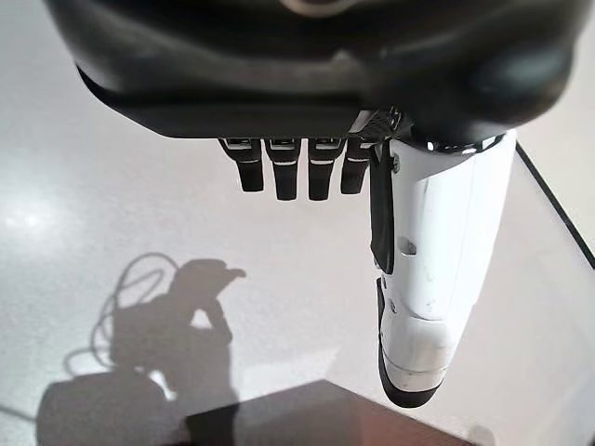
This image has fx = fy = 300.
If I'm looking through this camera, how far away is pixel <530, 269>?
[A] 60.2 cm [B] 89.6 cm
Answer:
B
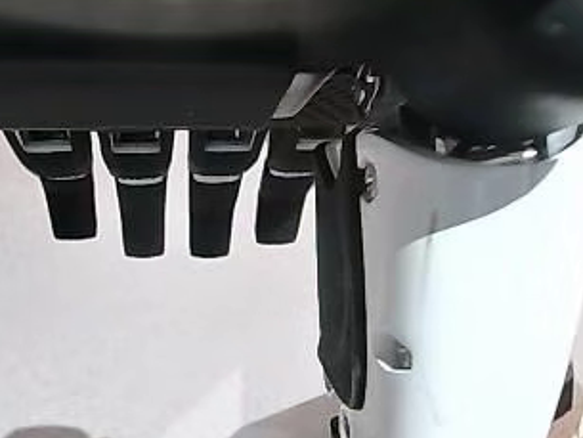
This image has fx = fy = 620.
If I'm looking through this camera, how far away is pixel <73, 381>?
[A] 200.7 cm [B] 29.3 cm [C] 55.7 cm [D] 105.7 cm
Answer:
C
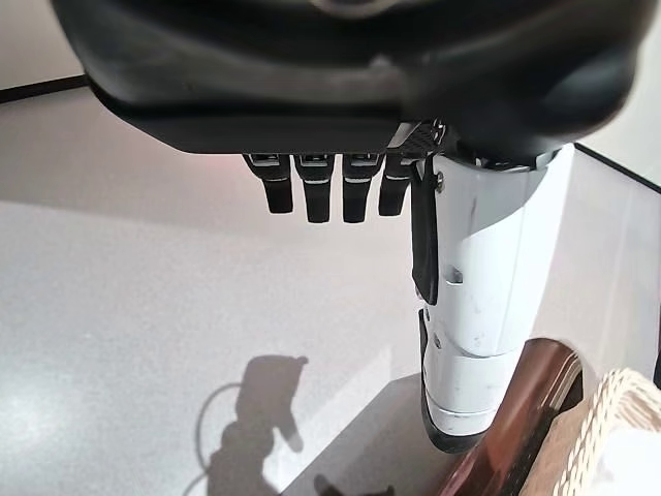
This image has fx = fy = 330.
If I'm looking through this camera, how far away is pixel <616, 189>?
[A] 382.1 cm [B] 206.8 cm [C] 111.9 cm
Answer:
C
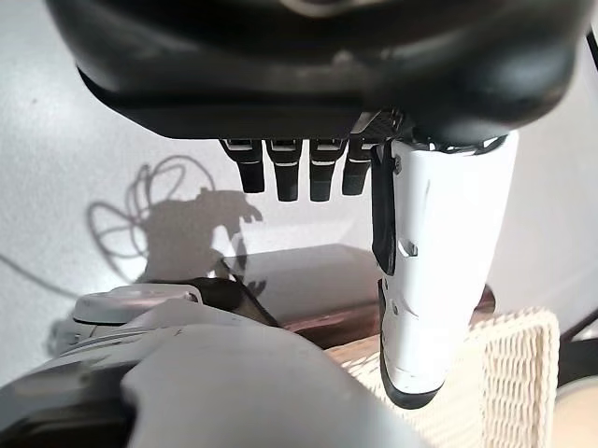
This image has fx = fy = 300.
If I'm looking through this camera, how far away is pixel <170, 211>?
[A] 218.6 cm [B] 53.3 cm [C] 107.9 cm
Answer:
B
